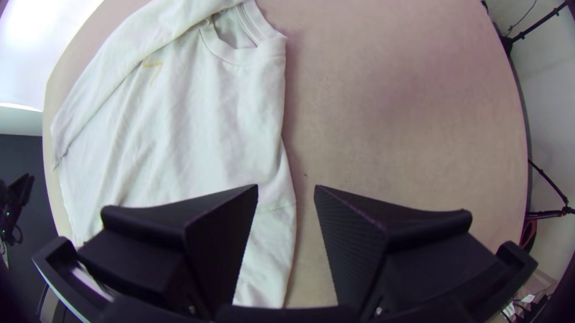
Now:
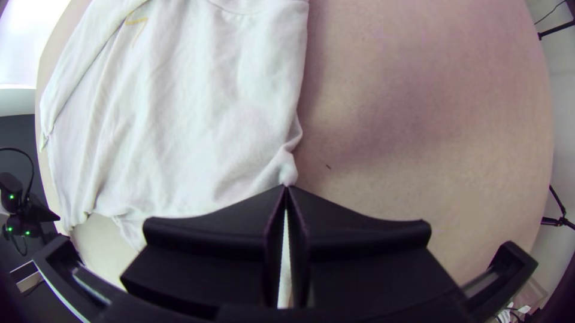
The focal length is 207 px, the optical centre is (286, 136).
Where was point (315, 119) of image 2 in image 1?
[294, 140]
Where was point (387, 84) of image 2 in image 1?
[345, 111]
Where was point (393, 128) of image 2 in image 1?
[353, 143]
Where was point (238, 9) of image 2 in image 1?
[235, 61]
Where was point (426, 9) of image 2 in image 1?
[379, 45]
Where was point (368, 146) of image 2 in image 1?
[334, 158]
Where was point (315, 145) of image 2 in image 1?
[295, 159]
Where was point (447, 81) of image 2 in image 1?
[397, 102]
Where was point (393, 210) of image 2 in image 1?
hidden
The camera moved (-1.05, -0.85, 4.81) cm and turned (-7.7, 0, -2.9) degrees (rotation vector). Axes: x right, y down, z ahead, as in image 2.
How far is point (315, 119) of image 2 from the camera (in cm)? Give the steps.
In image 1: (294, 140)
Lens distortion: small
Without the rotation = (294, 140) rotated by (7.7, 0, 2.9) degrees = (295, 112)
Parallax in x = 295 - 315 = -20 px
Pixels from centre = 295 - 286 = 9 px
Depth = (focal length * move right - pixels from centre * move ahead) / parallax = (207 * (-1.05) - 9 * 4.81) / (-20) = (-217.35 - 43.29) / (-20) = -260.64 / (-20) = 13.0 cm
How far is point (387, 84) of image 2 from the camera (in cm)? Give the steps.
In image 1: (345, 111)
Lens distortion: too large to triangulate
Depth by eye ~ 11.1 cm
